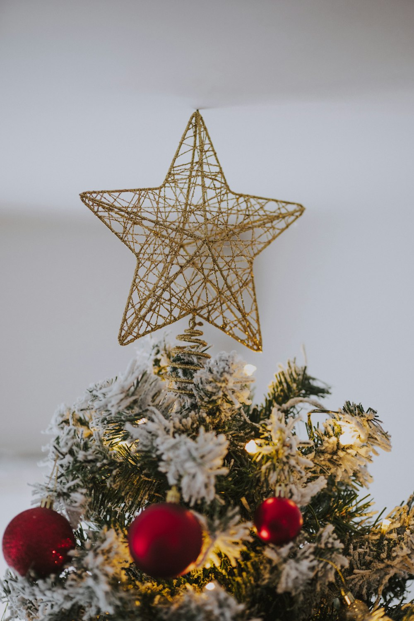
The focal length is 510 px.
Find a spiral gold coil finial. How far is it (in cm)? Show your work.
Position in the image: (184, 359)
Edge pixels: (177, 392), (195, 315)
Apparent size = sqrt((195 - 177)^2 + (392 - 315)^2) = 79 px
Physical size: about 6.3 cm
Distance from the camera = focal length * physical size / apparent size = 510 * 6.3 / 79 = 40.7 cm
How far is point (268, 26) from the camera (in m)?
0.430
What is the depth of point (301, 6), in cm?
41.2
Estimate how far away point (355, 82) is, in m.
0.496
